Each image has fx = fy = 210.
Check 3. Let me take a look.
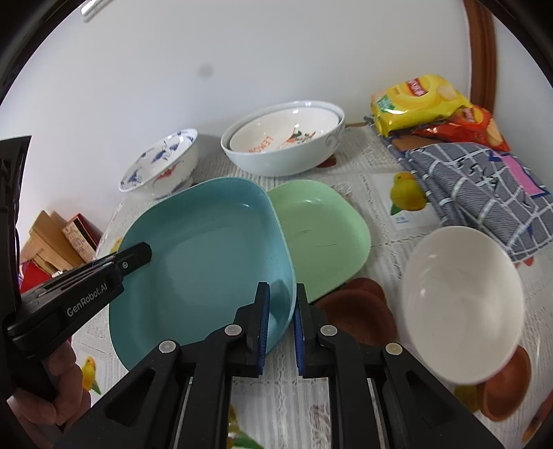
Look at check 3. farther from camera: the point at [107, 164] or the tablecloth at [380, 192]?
The point at [107, 164]

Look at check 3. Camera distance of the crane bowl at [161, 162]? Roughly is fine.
About 0.40 m

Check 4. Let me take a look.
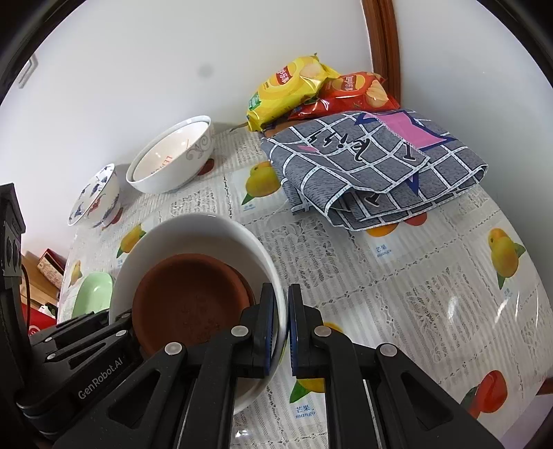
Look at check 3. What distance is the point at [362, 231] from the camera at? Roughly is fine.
About 0.21 m

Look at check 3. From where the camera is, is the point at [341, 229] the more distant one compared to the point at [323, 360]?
Yes

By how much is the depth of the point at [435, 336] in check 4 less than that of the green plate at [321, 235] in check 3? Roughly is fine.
0.09 m

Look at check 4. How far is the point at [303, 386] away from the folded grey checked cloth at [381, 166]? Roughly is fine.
About 0.25 m

